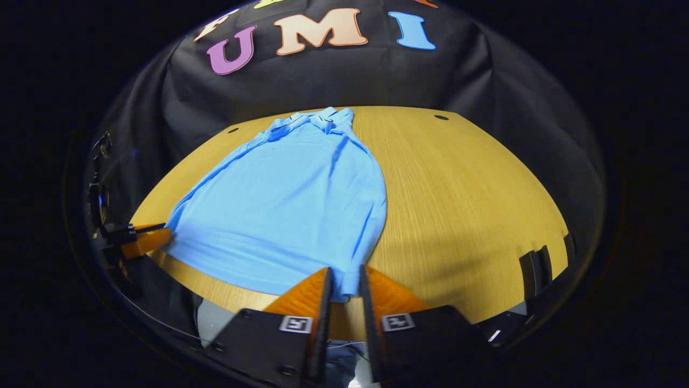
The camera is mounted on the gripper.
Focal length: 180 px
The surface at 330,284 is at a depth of 116 mm.
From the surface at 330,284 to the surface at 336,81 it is 733 mm.
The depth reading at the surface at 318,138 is 377 mm.
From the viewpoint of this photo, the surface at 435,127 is 406 mm away.
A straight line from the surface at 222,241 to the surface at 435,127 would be 563 mm long.
